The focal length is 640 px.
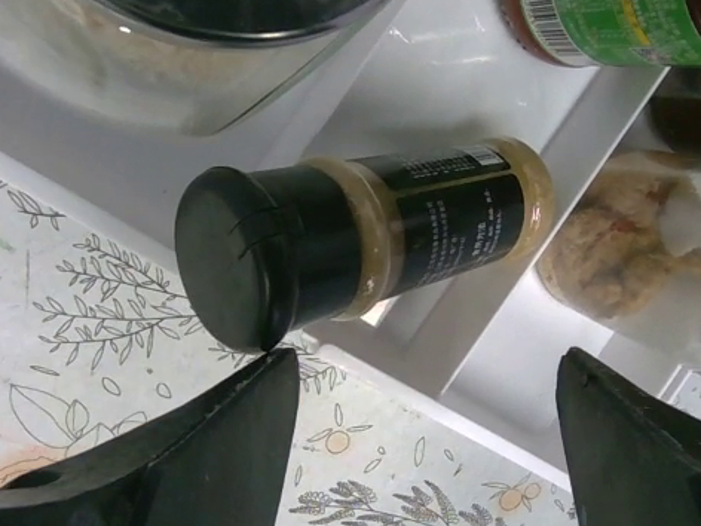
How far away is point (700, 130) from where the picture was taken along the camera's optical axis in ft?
0.698

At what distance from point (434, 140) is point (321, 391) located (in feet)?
0.315

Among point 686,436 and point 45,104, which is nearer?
point 686,436

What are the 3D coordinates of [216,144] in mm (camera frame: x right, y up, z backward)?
(-39, 35, -196)

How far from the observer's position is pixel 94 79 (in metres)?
0.118

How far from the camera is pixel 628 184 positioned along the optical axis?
0.648 feet

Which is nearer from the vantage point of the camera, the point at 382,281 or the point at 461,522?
the point at 382,281

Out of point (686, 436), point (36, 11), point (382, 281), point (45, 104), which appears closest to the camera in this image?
point (686, 436)

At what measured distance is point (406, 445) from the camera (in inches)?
9.72

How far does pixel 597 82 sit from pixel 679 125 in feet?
0.110

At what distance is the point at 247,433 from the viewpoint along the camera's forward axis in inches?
4.39

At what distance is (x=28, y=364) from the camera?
20.0cm

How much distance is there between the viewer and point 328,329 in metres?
0.198

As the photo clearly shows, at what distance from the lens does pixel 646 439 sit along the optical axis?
3.33 inches

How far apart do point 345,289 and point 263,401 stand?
3.2 cm

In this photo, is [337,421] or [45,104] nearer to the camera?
[45,104]

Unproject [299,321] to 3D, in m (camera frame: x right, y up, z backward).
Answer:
(-0.010, -0.012, -0.137)

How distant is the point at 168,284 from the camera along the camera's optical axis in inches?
8.06

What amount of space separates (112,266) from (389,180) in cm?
9.5

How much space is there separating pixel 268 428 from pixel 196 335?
9.3 cm

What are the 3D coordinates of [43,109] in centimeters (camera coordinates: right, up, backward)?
(-8.0, 4.0, -18.1)

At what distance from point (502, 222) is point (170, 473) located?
0.113 m

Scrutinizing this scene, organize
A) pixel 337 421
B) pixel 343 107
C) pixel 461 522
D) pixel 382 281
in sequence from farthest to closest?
pixel 461 522, pixel 337 421, pixel 343 107, pixel 382 281
